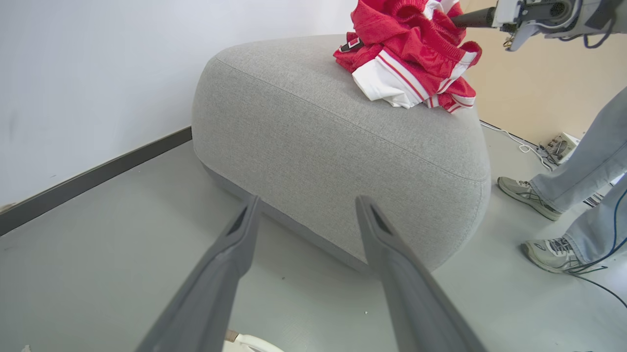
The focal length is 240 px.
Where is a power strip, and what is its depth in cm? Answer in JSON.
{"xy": [558, 143], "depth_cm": 146.2}
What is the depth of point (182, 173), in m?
0.590
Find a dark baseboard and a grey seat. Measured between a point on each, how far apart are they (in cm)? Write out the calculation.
Dark baseboard: pixel (98, 176), depth ≈ 49.9 cm
Grey seat: pixel (343, 142), depth ≈ 33.1 cm
Difference across the image ≈ 50.8 cm
Depth difference = 49.9 - 33.1 = 16.8 cm
Straight-line distance = sqrt(difference across the image^2 + depth difference^2) = sqrt(50.8^2 + 16.8^2) = 53.5 cm
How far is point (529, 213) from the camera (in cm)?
88.8
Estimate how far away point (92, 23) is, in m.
0.364
